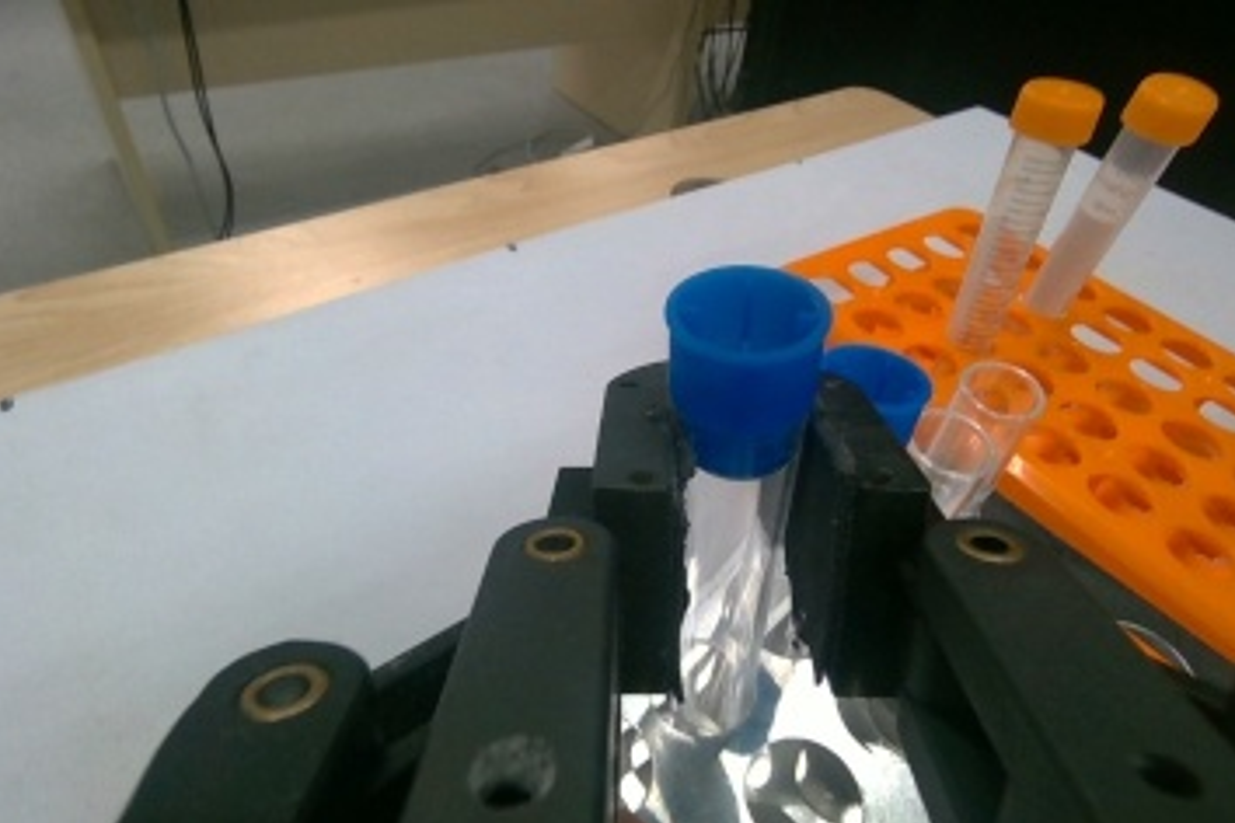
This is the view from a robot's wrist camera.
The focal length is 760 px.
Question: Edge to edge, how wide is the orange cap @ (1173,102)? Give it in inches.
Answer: 0.8 inches

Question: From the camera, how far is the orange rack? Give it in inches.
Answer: 8.5 inches

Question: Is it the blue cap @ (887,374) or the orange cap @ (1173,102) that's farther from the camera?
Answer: The orange cap

